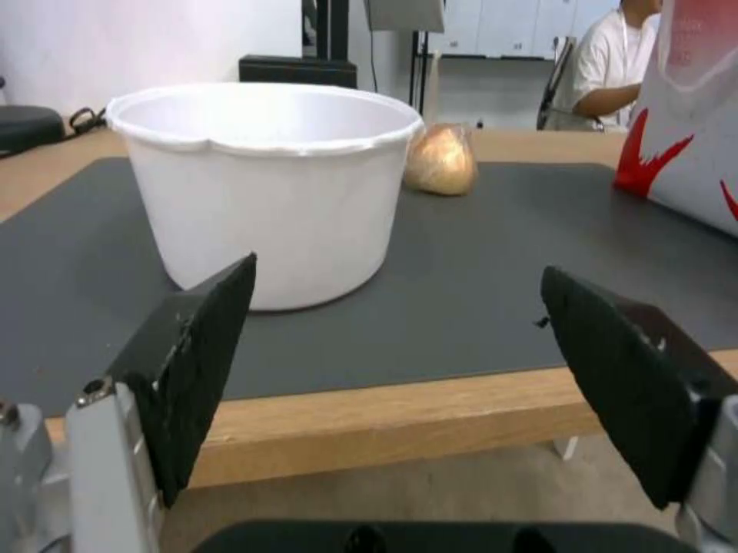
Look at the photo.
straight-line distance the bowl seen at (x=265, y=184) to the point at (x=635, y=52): 99.1 inches.
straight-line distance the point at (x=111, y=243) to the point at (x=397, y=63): 110.4 inches.
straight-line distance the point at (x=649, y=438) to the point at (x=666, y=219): 19.0 inches.
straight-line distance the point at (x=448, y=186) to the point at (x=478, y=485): 34.8 inches.
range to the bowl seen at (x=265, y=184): 8.4 inches.
